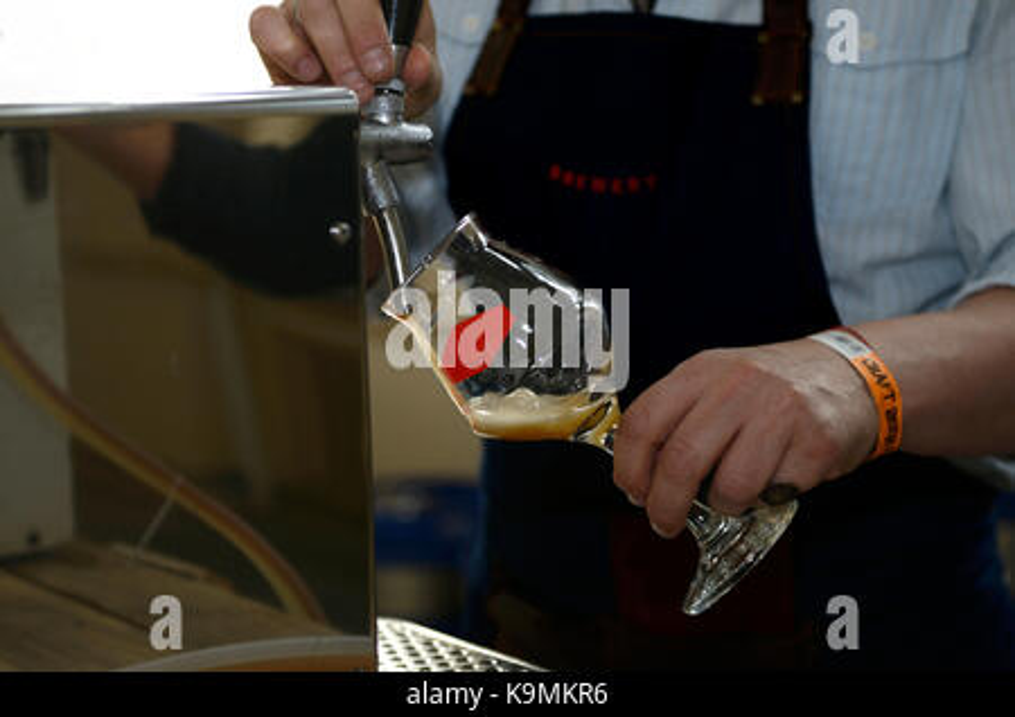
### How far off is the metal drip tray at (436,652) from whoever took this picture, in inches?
It's roughly 29.9 in from the lens.

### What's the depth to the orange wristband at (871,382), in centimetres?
About 70.3 cm from the camera.

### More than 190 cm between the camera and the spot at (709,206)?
Nope.

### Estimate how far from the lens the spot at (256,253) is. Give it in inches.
It's 23.4 in away.

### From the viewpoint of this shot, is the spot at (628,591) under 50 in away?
Yep.

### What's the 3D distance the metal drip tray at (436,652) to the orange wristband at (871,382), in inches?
My estimate is 8.9 in.

